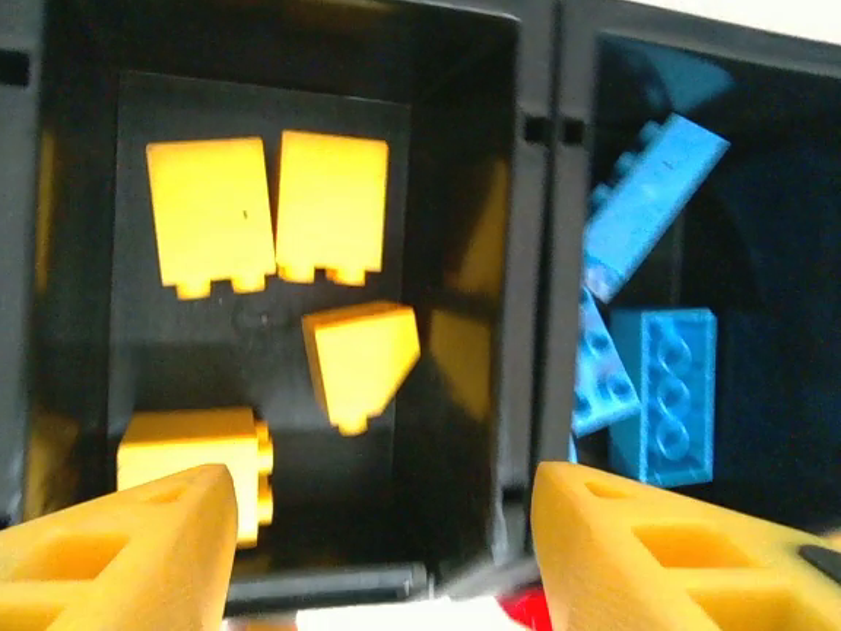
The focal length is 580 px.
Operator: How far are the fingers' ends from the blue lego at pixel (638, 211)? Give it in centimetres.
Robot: 14.9 centimetres in a straight line.
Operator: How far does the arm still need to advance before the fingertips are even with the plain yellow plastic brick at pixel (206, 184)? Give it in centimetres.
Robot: 8.6 centimetres in the pointing direction.
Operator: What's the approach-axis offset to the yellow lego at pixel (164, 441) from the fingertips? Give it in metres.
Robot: That'd be 0.057 metres.
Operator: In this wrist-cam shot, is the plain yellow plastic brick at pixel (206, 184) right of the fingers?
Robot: no
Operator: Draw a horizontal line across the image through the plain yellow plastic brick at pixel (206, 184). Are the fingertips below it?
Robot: Yes.
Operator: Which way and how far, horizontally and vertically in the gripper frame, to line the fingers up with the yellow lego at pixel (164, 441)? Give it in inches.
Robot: Aligning the claw with the yellow lego at pixel (164, 441) in the tool frame takes 2.4 inches to the left and 1.6 inches down.
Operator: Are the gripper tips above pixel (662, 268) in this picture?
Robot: No.
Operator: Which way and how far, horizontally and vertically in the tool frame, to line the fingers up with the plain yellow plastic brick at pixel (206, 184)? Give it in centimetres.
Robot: To center the plain yellow plastic brick at pixel (206, 184) on the tool axis, the gripper moves 4.9 centimetres to the left and 2.6 centimetres up.
